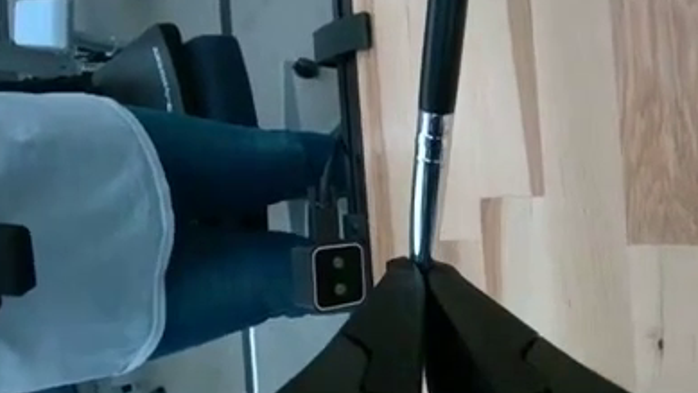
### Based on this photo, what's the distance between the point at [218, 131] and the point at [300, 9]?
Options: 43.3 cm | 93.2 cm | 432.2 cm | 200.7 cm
93.2 cm

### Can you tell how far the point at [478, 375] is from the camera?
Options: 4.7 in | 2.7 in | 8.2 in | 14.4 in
2.7 in

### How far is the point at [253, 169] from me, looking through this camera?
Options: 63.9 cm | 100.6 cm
100.6 cm

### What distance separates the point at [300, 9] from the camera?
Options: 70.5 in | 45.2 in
70.5 in

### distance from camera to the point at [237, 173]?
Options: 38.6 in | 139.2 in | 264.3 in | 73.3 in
38.6 in

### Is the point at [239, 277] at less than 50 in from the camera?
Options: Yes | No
Yes

